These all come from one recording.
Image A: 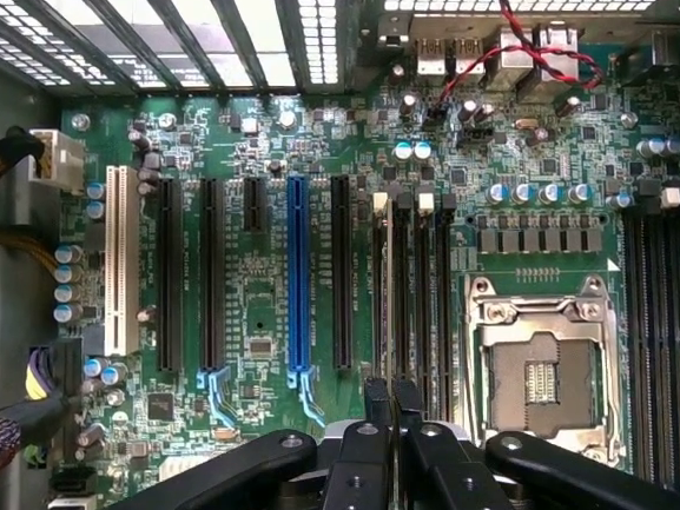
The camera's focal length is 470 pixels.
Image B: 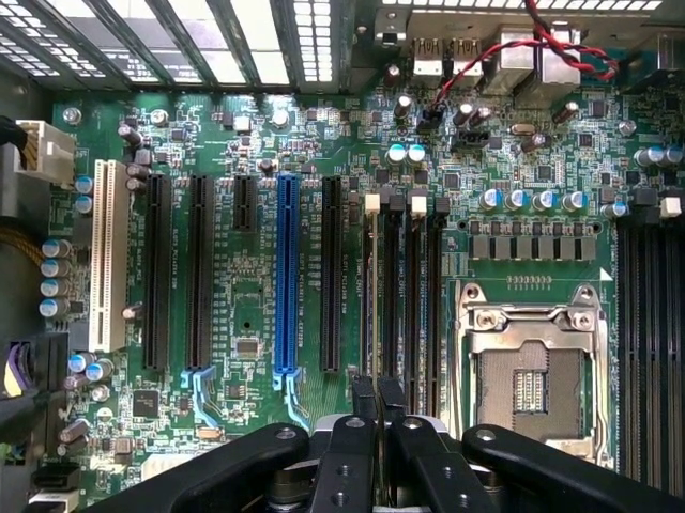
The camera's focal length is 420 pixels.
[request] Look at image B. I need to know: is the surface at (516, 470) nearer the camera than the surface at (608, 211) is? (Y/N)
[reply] Y
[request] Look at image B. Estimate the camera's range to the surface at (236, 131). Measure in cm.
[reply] 20.5 cm
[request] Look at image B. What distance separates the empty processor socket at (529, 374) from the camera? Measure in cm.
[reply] 20.0 cm
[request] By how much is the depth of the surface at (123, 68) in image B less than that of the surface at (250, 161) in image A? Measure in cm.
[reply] 4.3 cm
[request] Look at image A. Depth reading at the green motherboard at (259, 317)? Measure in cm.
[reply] 22.5 cm
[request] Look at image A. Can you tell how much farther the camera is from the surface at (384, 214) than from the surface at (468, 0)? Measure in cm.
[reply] 3.3 cm
